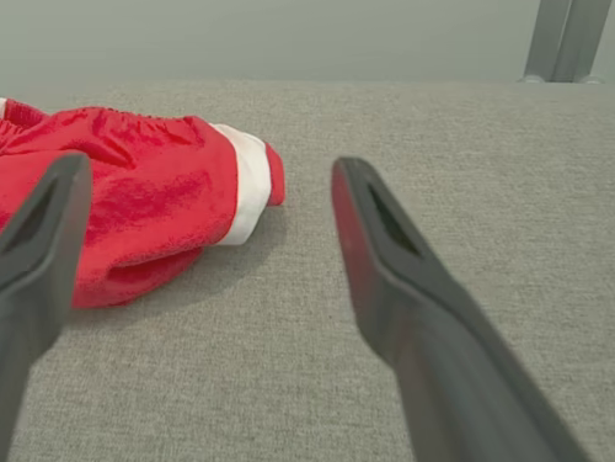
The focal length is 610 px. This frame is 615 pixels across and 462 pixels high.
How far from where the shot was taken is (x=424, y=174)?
34.6cm

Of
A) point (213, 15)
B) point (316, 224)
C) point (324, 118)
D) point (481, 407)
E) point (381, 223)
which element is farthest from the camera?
point (213, 15)

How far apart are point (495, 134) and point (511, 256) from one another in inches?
4.47

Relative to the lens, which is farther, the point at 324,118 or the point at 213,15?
the point at 213,15

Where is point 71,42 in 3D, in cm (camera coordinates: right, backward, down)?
(-30.4, -72.4, -24.5)

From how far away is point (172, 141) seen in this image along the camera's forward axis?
30.3 cm

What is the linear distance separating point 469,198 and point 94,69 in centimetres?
58.8

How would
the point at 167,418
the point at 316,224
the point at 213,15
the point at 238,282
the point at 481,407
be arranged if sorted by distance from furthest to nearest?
the point at 213,15 → the point at 316,224 → the point at 238,282 → the point at 167,418 → the point at 481,407

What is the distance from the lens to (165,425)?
0.22m

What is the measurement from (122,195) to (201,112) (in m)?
0.17

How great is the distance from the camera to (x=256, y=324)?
259 millimetres

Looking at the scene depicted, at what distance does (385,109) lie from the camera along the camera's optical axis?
415 mm

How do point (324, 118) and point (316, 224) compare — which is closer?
point (316, 224)

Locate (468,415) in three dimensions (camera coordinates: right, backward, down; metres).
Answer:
(0.017, -0.074, 0.020)

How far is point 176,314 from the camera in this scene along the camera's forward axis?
0.852ft

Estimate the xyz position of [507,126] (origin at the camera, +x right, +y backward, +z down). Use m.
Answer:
(0.121, -0.396, -0.066)

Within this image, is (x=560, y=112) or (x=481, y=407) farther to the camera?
(x=560, y=112)

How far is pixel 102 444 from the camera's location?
217 millimetres

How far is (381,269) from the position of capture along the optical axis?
8.9 cm

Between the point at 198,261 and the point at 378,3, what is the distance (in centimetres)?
52.5

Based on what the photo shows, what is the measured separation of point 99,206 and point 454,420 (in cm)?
20.6

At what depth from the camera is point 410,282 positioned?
8.6 cm

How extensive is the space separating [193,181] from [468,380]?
196 mm
